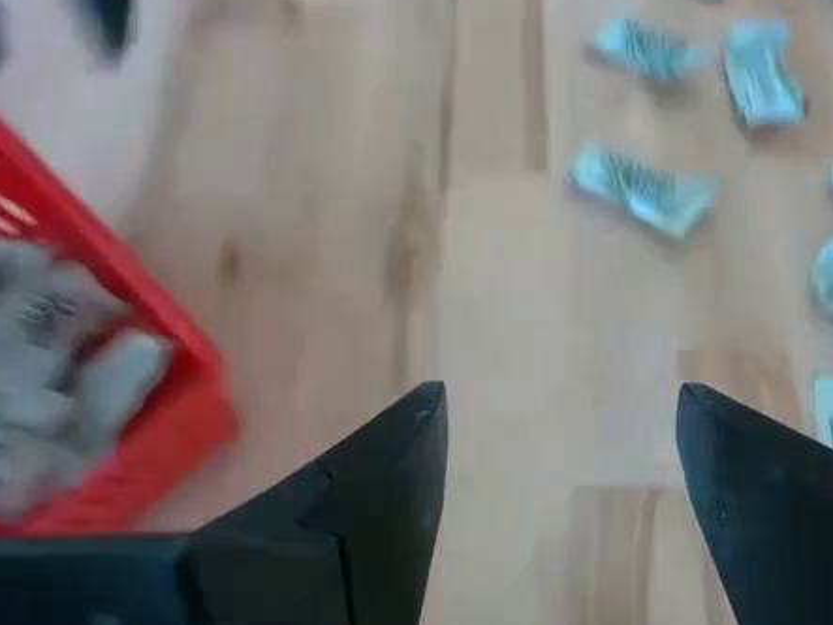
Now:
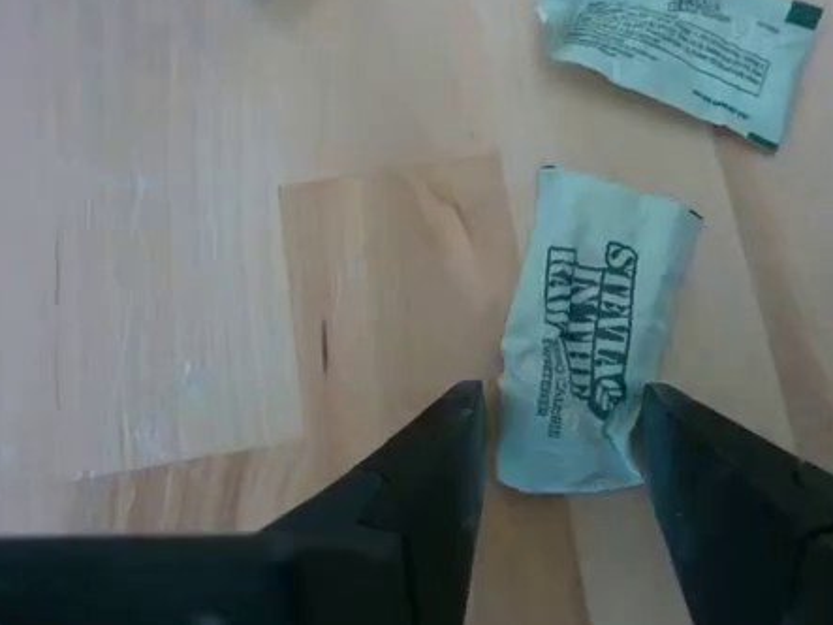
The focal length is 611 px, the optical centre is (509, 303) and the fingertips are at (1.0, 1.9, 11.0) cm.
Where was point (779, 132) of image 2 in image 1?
out of view
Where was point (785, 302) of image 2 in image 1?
out of view
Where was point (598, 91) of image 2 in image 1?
out of view
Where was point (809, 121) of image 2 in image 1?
out of view
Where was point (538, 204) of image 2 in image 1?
[816, 392]
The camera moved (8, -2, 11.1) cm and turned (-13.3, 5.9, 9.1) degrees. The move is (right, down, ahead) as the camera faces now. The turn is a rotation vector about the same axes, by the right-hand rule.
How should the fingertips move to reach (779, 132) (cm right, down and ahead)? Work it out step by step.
Match in image 1: out of view, so can't triangulate
Depth ≈ 12.1 cm
Right of the camera = (x - centre x) × depth / focal length = (779 - 509) × 12.1 / 611 = 5.3 cm
Down from the camera = (y - centre y) × depth / focal length = (132 - 303) × 12.1 / 611 = -3.4 cm
Offset = (right, down, depth) - fingertips = (5.3, -3.4, 12.1) - (1.0, 1.9, 11.0) = (4.3, -5.3, 1.1) cm
Between the fingers? no
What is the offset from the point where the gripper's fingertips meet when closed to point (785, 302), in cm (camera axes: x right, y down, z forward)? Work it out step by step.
Match in image 1: out of view, so can't triangulate
Depth ≈ 11.6 cm
Right of the camera = (x - centre x) × depth / focal length = (785 - 509) × 11.6 / 611 = 5.2 cm
Down from the camera = (y - centre y) × depth / focal length = (302 - 303) × 11.6 / 611 = 0.0 cm
Offset = (right, down, depth) - fingertips = (5.2, 0.0, 11.6) - (1.0, 1.9, 11.0) = (4.2, -1.9, 0.6) cm
Between the fingers? maybe
